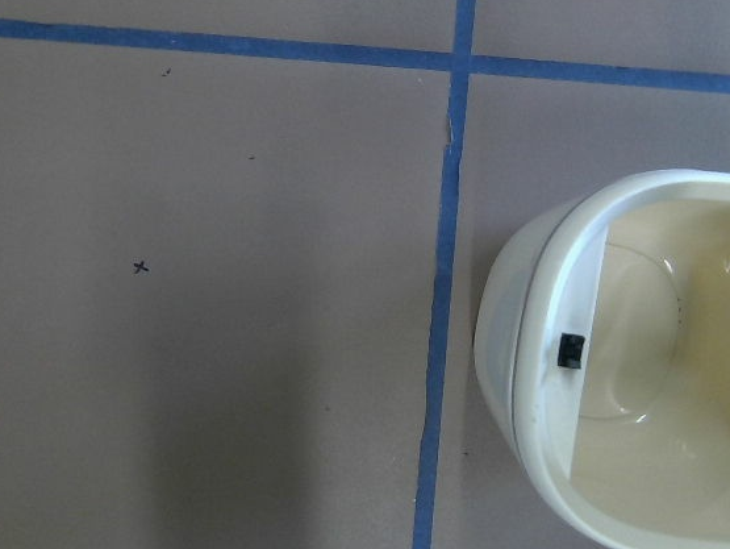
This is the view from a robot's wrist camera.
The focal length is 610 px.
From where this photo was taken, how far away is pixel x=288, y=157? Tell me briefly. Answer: The depth is 13.3 inches.
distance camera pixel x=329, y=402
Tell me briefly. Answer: That's 13.4 inches.
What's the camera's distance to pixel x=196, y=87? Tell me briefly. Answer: Looks like 13.2 inches.
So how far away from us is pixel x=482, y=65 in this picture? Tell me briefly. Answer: Around 13.1 inches.
